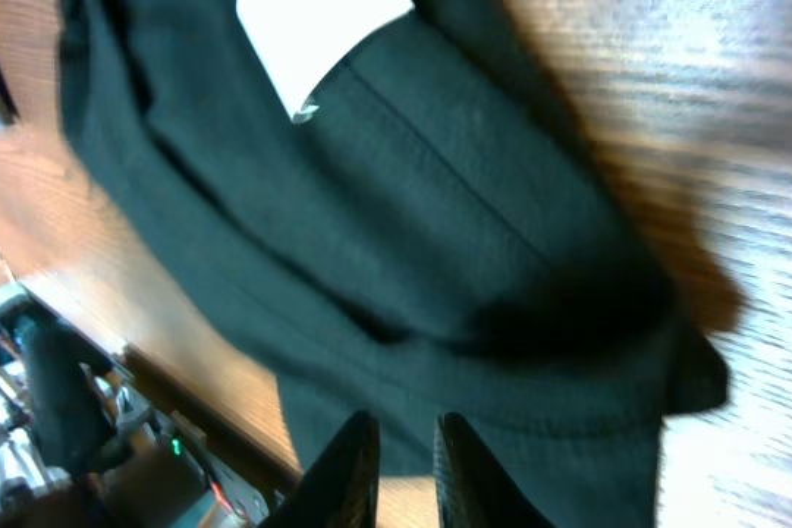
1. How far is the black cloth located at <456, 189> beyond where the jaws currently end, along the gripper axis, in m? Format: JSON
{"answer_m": 0.039}
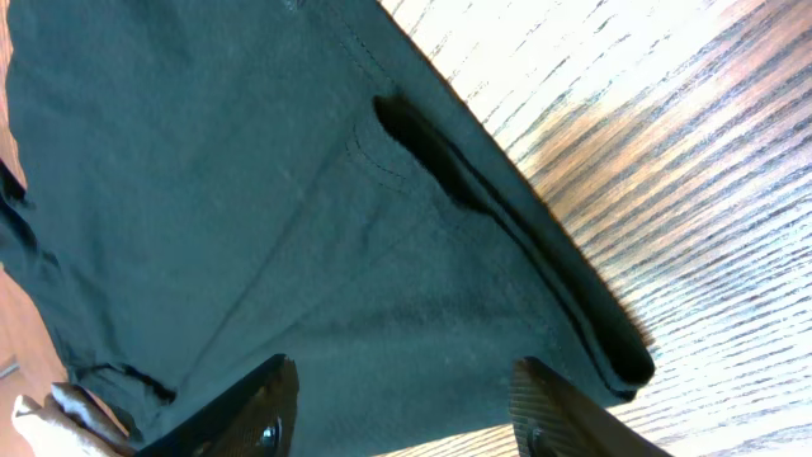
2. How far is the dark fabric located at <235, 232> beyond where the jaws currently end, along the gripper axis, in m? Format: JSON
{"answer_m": 0.123}
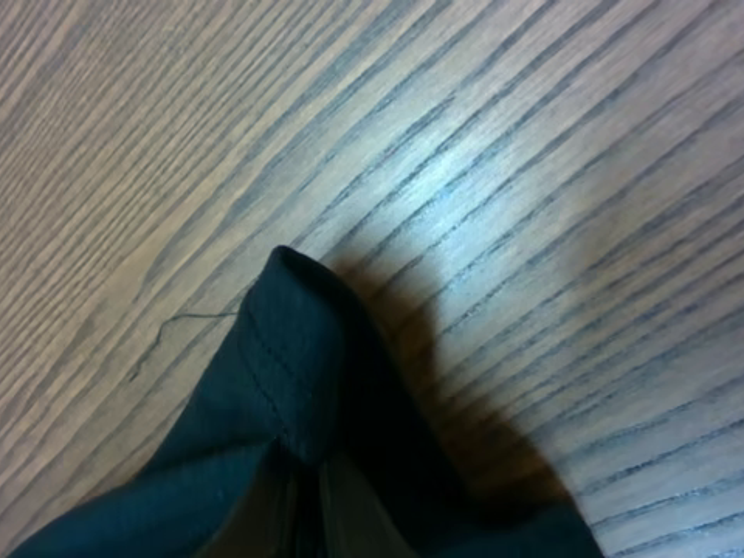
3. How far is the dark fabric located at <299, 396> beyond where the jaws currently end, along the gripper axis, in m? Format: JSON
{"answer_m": 0.049}
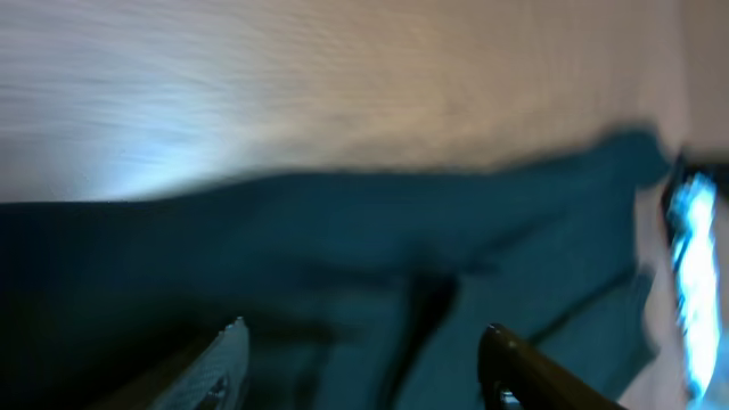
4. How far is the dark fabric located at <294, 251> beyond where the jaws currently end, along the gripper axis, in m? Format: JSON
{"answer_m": 0.069}
